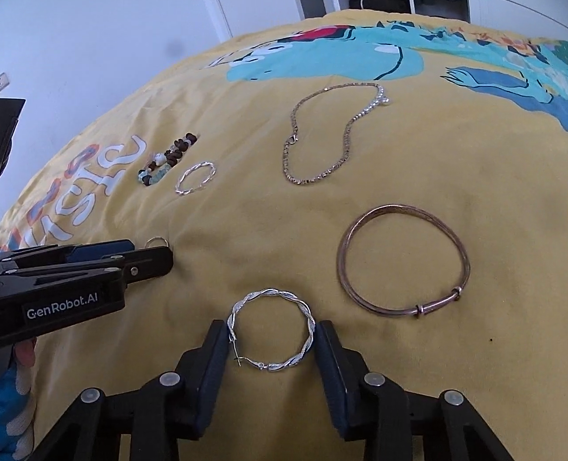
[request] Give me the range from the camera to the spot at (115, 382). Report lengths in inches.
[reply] 4.0 in.
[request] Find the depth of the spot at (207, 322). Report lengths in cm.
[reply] 12.0 cm.
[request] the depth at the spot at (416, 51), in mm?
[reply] 331 mm.
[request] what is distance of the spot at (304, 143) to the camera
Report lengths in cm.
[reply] 19.8 cm.
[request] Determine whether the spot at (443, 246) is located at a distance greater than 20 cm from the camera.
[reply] No.
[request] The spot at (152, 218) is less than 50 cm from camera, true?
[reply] Yes.
